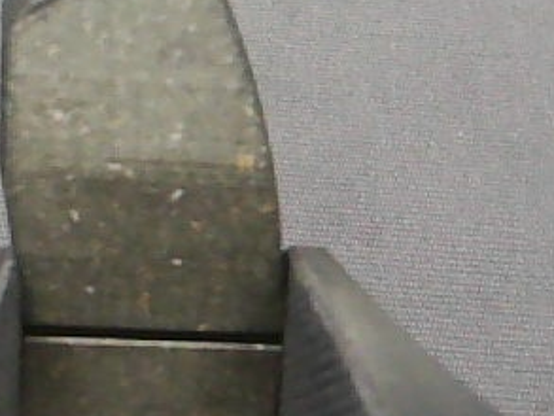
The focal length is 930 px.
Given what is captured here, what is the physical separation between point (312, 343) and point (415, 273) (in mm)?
256

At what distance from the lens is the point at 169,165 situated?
111 mm

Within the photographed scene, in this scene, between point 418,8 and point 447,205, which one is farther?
point 418,8

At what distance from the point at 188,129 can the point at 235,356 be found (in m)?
0.030

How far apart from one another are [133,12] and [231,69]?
14 millimetres

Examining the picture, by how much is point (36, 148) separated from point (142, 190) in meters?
0.014

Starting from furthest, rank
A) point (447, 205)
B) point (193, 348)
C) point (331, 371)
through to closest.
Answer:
point (447, 205) → point (193, 348) → point (331, 371)

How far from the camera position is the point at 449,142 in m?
0.388

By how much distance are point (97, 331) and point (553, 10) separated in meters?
0.358

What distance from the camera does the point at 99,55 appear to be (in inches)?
4.34

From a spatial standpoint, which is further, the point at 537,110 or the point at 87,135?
the point at 537,110

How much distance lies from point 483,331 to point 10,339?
0.871 ft

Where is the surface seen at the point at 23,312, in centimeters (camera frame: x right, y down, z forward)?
(-3.1, 1.3, 11.5)

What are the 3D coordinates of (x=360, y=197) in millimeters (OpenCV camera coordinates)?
(32, -4, 370)

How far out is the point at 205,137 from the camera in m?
0.112

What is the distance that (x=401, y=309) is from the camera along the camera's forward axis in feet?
1.151

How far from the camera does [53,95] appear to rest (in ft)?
0.357

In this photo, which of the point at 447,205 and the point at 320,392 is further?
the point at 447,205

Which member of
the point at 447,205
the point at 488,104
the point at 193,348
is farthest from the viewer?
the point at 488,104

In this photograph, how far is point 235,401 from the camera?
0.123 metres

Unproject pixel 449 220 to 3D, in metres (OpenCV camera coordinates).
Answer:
(0.064, 0.004, 0.371)

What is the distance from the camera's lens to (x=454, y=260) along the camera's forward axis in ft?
1.192

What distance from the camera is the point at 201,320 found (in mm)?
119
